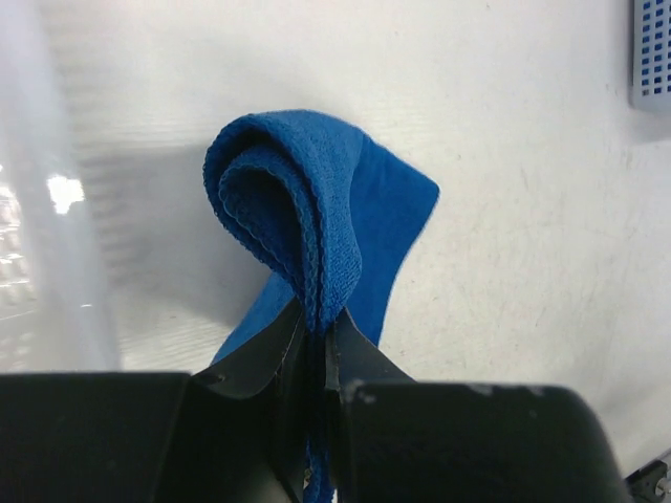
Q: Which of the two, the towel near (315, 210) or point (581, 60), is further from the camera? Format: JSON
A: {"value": "point (581, 60)"}
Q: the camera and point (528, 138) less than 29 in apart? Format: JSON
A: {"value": true}
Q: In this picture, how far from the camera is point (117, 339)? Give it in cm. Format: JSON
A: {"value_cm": 27.6}
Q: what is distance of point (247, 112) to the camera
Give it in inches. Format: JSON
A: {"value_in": 11.4}
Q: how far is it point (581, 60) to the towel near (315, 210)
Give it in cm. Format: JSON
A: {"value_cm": 43.7}
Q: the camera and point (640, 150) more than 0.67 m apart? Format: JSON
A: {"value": false}
